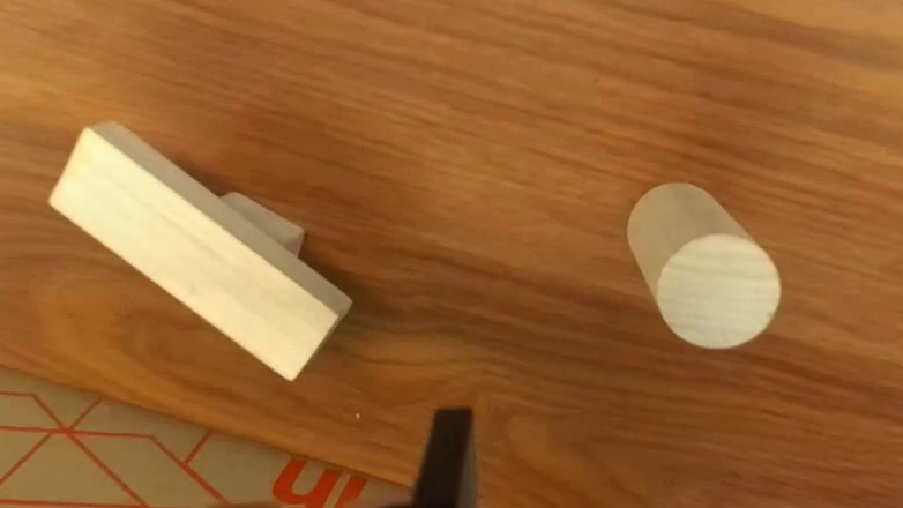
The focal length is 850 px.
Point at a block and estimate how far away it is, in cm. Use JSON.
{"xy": [126, 194], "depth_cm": 25.0}
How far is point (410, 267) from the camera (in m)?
0.295
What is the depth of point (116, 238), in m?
0.256
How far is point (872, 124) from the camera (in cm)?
25.7
